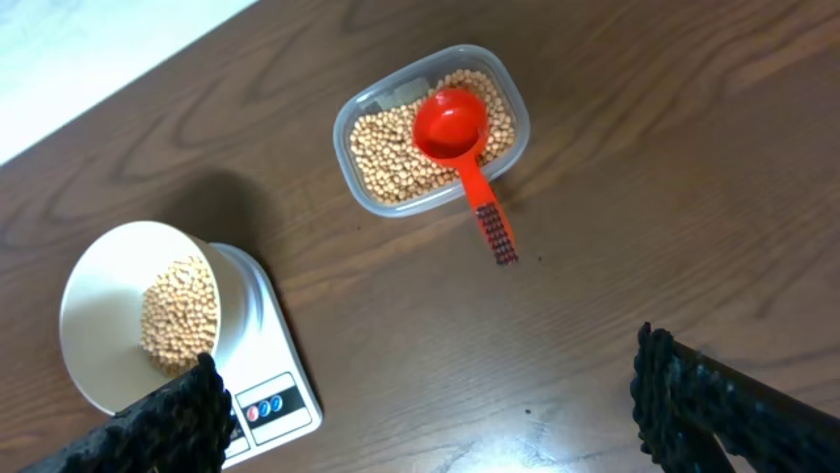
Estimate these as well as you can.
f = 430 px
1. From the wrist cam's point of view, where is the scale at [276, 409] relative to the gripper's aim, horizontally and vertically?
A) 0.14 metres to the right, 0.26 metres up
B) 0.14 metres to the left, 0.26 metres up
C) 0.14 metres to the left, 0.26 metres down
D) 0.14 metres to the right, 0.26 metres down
C
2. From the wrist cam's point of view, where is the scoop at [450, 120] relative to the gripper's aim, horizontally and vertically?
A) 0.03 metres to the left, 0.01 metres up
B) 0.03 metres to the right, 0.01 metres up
B
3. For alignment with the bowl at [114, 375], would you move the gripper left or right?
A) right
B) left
B
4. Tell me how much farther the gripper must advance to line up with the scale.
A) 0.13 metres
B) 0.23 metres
B
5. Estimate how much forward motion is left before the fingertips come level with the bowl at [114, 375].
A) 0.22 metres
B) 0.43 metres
A
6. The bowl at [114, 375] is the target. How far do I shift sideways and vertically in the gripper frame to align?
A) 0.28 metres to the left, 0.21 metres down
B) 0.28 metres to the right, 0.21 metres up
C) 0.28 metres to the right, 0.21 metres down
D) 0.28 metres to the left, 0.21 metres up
A
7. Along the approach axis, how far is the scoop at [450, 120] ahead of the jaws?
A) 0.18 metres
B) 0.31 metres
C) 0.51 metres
B
